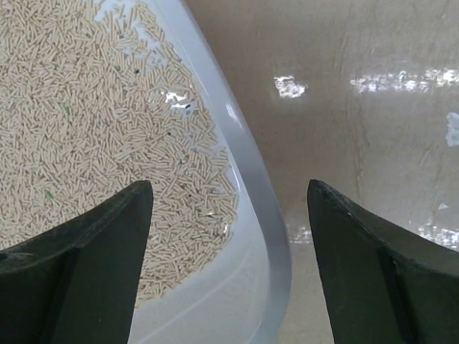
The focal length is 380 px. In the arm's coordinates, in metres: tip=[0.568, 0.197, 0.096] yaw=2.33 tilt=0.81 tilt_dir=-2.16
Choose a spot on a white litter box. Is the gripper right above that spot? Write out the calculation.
White litter box: at (220, 318)
Where the gripper would land: (258, 163)
Error right in the image ~ -0.010 m
Error up in the image ~ -0.068 m
Image right, in the arm's axes = (cos(yaw), sin(yaw)) = (cos(2.33), sin(2.33)) = (-0.688, 0.725)
Image up, in the arm's axes = (-sin(yaw), cos(yaw)) = (-0.725, -0.688)
Move = error right * image right + error up * image up = -0.010 * (-0.688, 0.725) + (-0.068) * (-0.725, -0.688) = (0.056, 0.040) m
New position = tip + move = (0.568, 0.197) + (0.056, 0.040) = (0.624, 0.237) m
Length of the move = sqrt(0.056**2 + 0.040**2) = 0.069 m
Lined up (within 0.02 m)? 0.069 >= 0.02, so no
